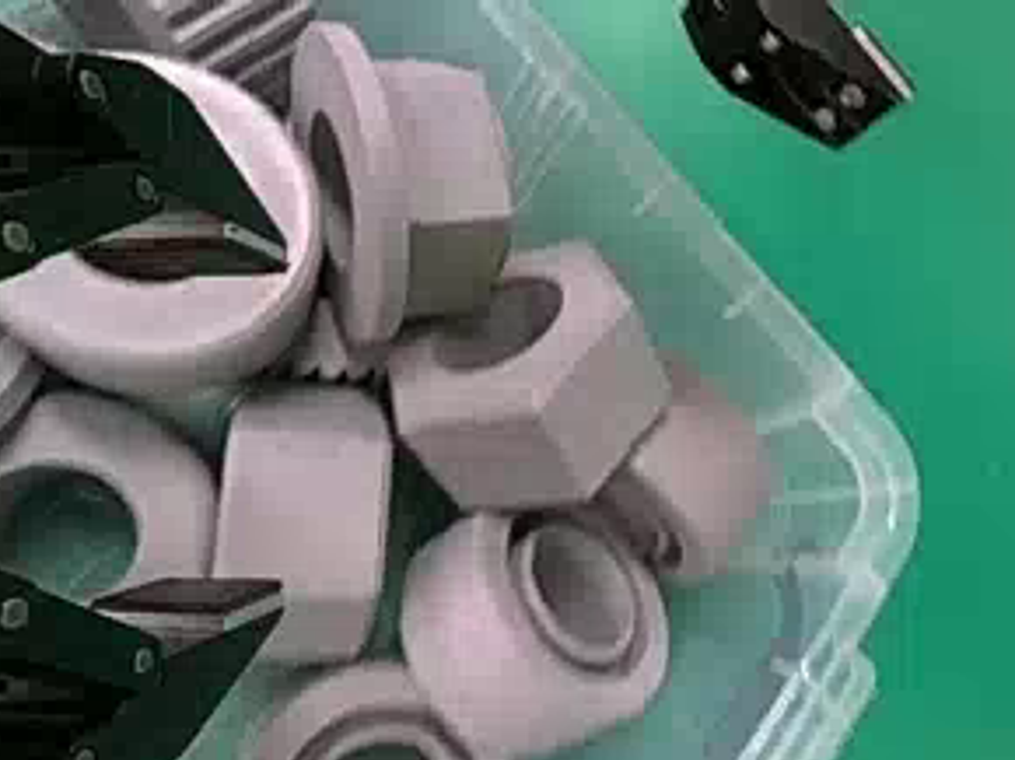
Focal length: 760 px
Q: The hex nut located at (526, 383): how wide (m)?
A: Maybe 0.09m.
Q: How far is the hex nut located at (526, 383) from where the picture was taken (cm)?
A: 23cm.
